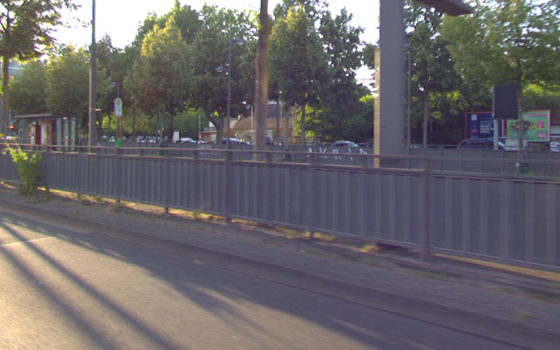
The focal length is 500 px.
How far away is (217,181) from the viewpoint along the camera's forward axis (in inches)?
264

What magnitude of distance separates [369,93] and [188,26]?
26387 mm

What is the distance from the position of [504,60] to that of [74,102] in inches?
1147

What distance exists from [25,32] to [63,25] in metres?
1.61

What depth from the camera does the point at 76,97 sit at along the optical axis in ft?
113

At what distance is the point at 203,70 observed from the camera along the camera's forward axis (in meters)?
41.8

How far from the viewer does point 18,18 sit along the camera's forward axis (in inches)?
546

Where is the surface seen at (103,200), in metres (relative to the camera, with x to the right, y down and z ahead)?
(-3.16, 0.43, 9.28)

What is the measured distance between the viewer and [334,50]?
35.1m

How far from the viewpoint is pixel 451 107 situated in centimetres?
4464

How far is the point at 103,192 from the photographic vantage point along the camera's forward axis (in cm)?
891

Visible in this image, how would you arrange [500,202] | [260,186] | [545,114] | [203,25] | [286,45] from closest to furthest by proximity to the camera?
[500,202]
[260,186]
[286,45]
[545,114]
[203,25]

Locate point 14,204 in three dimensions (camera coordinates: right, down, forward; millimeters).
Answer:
(-5018, 519, 9857)

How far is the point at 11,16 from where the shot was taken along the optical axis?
13824mm

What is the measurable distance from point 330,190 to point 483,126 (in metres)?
46.0

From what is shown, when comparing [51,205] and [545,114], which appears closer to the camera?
[51,205]

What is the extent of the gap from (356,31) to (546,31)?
2317 cm

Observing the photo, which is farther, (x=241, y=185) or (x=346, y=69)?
(x=346, y=69)

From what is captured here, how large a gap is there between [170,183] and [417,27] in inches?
962

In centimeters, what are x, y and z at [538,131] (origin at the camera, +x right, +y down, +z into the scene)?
(2280, -372, 4353)

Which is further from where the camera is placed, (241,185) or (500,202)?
(241,185)

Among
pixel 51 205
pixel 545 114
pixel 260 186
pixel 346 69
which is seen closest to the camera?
pixel 260 186

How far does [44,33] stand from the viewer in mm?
13276
